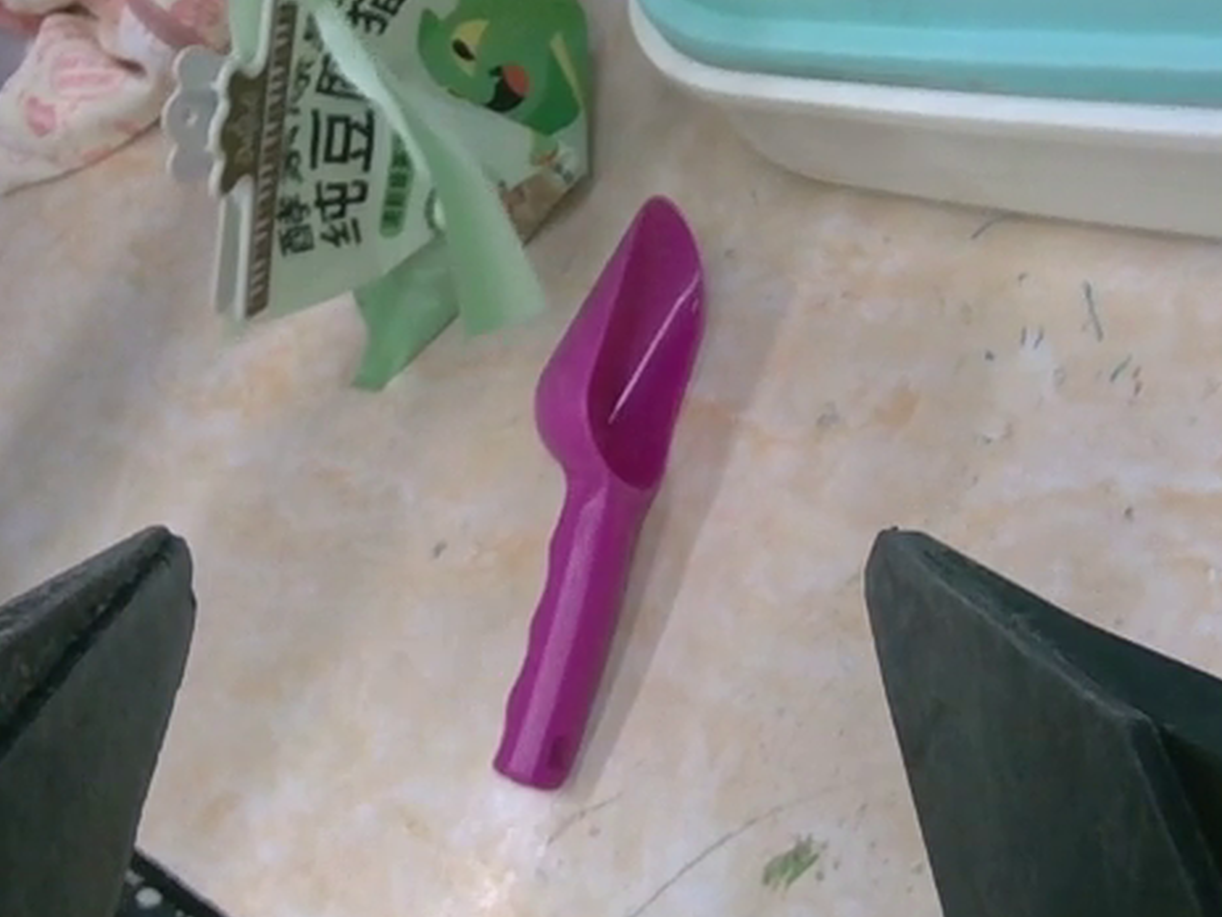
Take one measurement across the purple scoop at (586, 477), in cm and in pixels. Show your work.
Real size ≈ 23.2 cm
Edge pixels: (502, 772), (666, 199)
Size in pixels = sqrt((666 - 502)^2 + (772 - 199)^2) = 596 px
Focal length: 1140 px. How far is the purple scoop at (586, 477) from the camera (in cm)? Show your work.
Distance from the camera = focal length * real size / size in pixels = 1140 * 23.2 / 596 = 44.4 cm
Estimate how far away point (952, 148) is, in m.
0.395
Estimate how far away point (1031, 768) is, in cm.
10.0
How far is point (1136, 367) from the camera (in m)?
0.392
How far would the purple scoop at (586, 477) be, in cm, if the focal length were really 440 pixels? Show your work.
Distance from the camera = focal length * real size / size in pixels = 440 * 23.2 / 596 = 17.1 cm
